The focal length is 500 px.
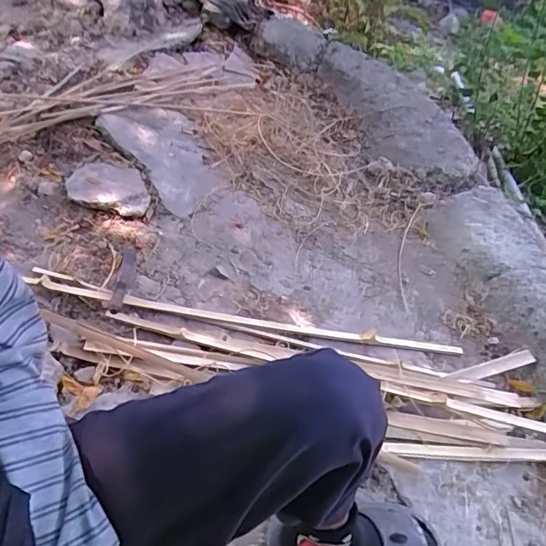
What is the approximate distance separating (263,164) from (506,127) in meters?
1.479

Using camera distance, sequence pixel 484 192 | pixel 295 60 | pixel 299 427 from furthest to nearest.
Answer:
pixel 295 60
pixel 484 192
pixel 299 427

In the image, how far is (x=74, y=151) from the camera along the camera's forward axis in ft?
4.803

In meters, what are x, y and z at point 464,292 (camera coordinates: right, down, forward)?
(0.508, 0.051, 1.318)

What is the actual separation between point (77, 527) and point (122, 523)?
43mm

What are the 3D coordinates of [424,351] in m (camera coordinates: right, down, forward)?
(0.357, 0.185, 1.173)

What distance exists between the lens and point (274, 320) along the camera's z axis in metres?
1.162

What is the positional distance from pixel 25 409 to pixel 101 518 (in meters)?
0.117

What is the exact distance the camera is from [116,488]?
1.470 feet

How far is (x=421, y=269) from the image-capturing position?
1382 millimetres

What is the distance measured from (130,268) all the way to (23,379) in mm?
769

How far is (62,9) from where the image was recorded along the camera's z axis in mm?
2135

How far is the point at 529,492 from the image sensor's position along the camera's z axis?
982mm

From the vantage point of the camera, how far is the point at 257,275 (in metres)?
1.259

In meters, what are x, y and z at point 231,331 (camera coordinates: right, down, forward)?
(-0.094, 0.130, 1.115)

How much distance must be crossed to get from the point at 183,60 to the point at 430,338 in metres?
1.361

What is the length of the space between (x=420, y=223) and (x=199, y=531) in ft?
4.062

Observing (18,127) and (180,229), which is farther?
(18,127)

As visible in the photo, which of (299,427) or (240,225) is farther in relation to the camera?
(240,225)

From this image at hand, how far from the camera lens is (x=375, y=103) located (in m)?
1.852

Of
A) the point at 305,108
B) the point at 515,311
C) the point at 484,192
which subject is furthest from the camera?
the point at 305,108

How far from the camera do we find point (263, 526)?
84.0 centimetres

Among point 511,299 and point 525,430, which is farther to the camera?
point 511,299
